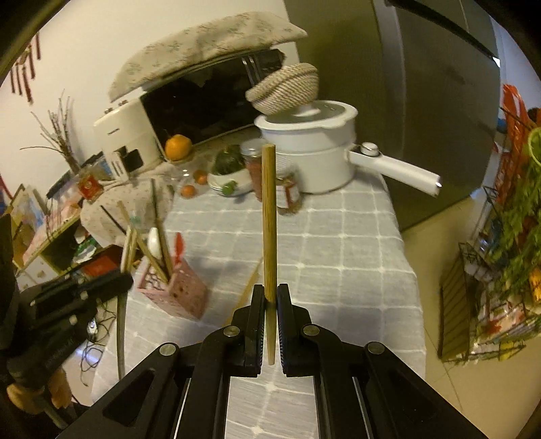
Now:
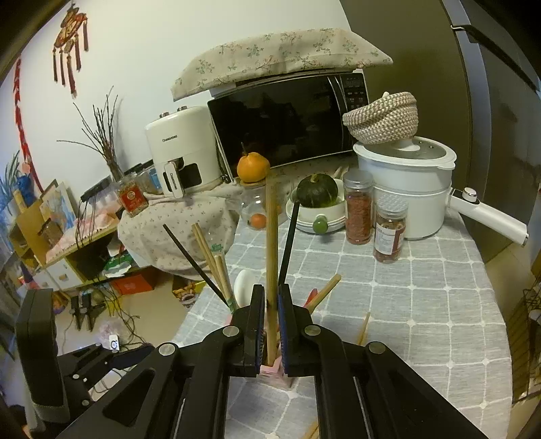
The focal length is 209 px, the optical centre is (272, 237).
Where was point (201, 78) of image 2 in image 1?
[131, 79]
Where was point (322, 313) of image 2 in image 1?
[225, 260]
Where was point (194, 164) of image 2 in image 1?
[135, 150]
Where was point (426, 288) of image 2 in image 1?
[320, 236]
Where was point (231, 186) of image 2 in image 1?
[167, 164]
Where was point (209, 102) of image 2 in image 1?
[141, 97]
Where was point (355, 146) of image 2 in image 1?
[257, 118]
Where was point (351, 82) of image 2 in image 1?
[267, 59]
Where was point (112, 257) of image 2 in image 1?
[80, 243]
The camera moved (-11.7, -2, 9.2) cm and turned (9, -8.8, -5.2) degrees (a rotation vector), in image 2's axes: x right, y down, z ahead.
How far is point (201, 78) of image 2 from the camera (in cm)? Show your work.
In image 1: (131, 79)
Lens distortion: too large to triangulate
Estimated depth ≈ 37.4 cm
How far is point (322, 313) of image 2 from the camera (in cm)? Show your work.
In image 1: (225, 260)
Lens distortion: too large to triangulate
Estimated depth ≈ 31.3 cm
